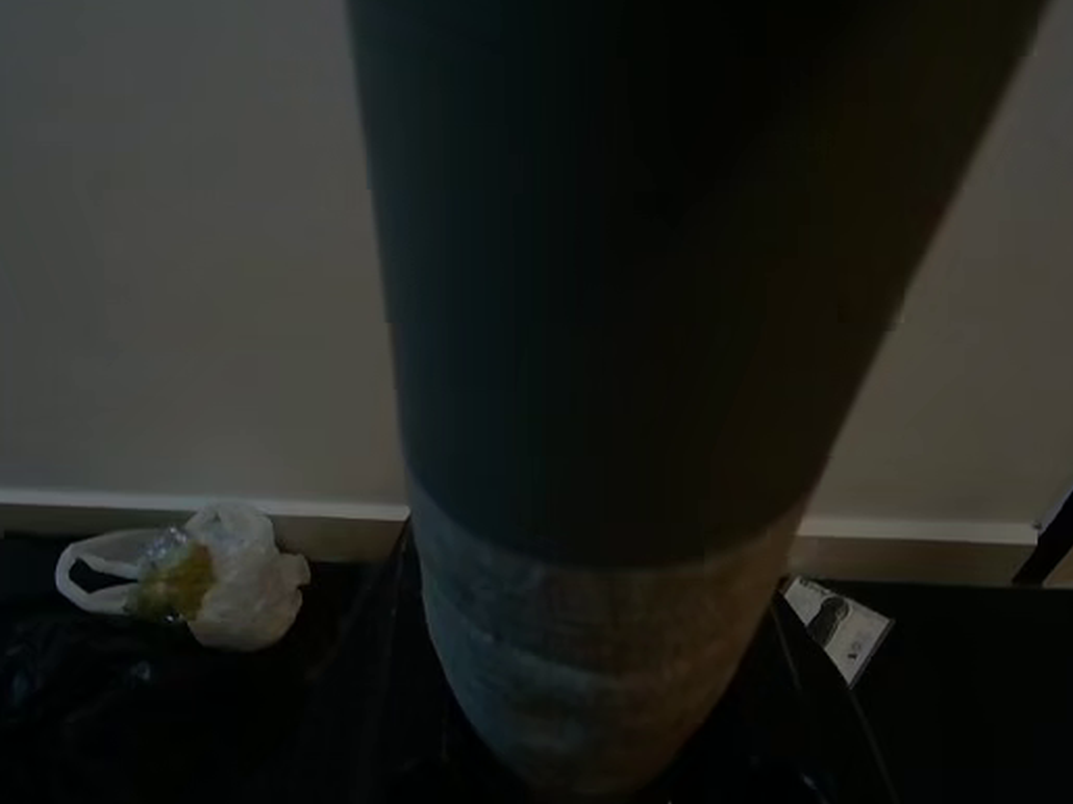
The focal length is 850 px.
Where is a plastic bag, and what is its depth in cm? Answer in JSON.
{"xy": [215, 573], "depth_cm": 76.3}
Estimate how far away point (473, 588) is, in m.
0.059
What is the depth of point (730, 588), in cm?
6.0
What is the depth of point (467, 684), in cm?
6.3
